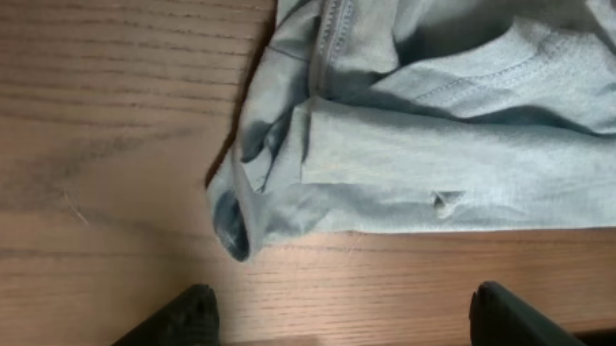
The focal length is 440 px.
The depth offset of the spot at [528, 284] relative to the spot at [51, 255] is 71 mm.
The distance from the spot at [560, 292] to the spot at [171, 40] is 320 mm.
The actual distance between the spot at [588, 175] and the spot at [226, 237] is close to 216 mm.
Looking through the camera, the spot at [342, 61] is about 198 mm away.
The spot at [226, 237] sits 238 mm from the camera.
The distance between the camera and the spot at [171, 40] comes out to 185 mm.
